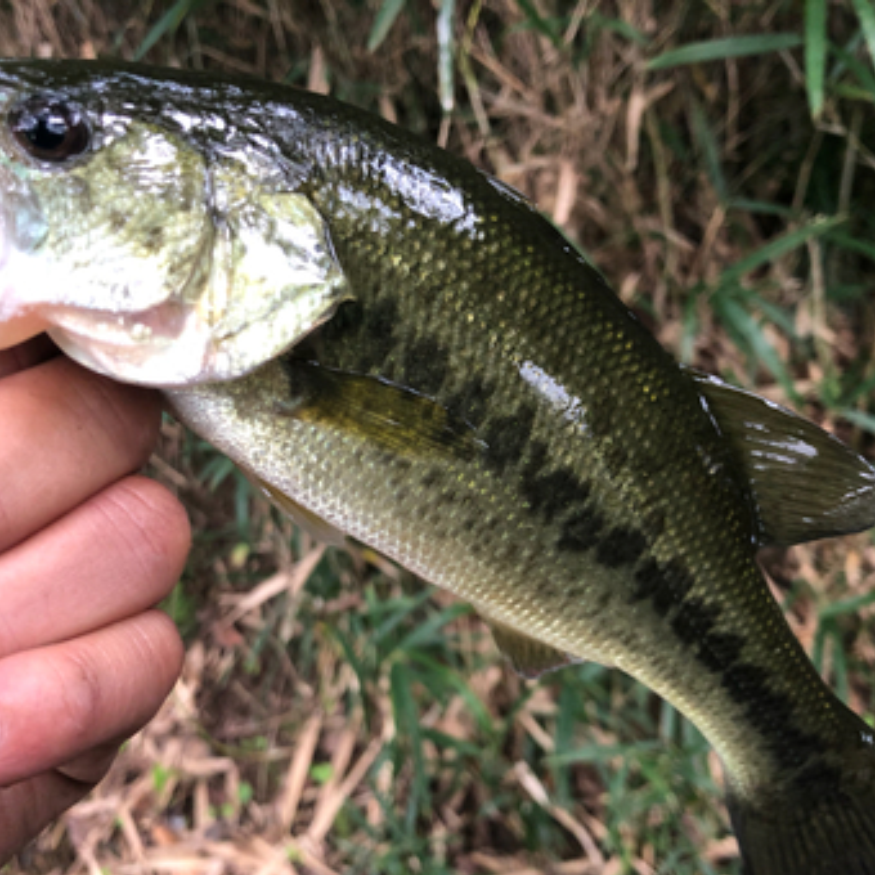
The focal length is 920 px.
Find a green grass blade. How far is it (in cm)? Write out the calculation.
Position in the image: (724, 50)
Opposite edges: (647, 65), (801, 39)
Span in pixels = sqrt((801 - 647)**2 + (65 - 39)**2) = 156 px
True span ~ 4.5 cm
Distance = focal length * true span / span in pixels = 920 * 4.5 / 156 = 26.5 cm
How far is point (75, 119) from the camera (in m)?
0.155
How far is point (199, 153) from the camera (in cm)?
16.0
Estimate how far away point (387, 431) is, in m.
0.172
